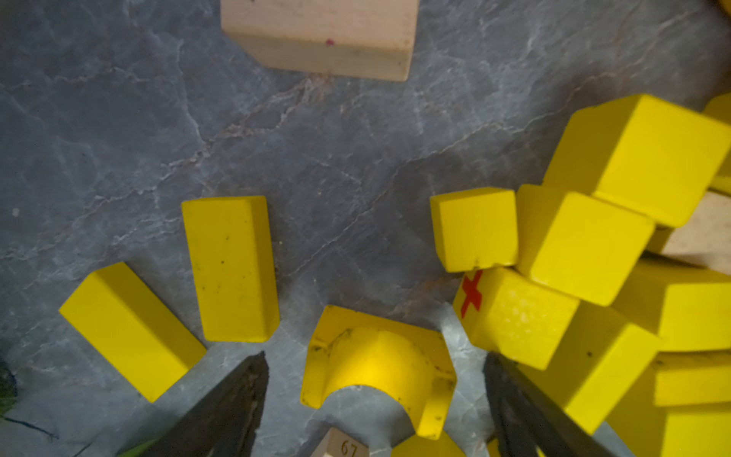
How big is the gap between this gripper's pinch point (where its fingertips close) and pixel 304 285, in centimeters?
5.0

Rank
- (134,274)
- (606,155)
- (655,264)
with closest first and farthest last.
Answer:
(606,155) → (655,264) → (134,274)

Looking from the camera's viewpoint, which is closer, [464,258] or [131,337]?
[464,258]

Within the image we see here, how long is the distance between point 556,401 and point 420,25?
0.145 m

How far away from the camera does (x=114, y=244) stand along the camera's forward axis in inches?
5.13

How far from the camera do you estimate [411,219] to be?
0.115 meters

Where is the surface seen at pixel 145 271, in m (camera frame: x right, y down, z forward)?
(-0.115, 0.022, 0.132)

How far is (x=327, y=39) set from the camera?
0.077m

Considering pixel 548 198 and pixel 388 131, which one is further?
pixel 388 131

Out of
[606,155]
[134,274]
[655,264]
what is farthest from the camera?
[134,274]

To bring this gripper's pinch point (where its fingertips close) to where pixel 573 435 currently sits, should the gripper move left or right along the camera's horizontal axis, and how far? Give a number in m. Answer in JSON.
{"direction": "right", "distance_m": 0.048}

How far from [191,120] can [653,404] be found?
0.210 metres

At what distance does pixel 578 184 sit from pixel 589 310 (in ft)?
0.152

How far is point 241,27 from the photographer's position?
0.257 ft

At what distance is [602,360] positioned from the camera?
8.9cm

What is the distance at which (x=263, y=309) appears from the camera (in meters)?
0.114

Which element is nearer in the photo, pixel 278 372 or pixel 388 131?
pixel 388 131

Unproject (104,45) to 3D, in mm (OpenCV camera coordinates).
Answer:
(-114, -72, 111)

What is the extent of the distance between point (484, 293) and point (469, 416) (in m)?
0.079

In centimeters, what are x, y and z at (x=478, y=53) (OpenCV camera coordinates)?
(4.3, -6.3, 10.0)

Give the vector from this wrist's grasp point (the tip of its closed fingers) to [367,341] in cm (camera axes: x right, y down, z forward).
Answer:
(0.0, -0.1, 2.0)

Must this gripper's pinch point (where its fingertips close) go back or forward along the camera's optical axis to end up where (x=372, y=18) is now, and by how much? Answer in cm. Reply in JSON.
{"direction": "back", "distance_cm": 2.0}

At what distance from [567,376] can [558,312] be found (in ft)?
0.095

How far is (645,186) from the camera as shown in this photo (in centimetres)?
7.8

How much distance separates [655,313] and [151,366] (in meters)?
0.213

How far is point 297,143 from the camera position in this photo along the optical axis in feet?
0.369

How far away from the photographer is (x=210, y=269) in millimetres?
111
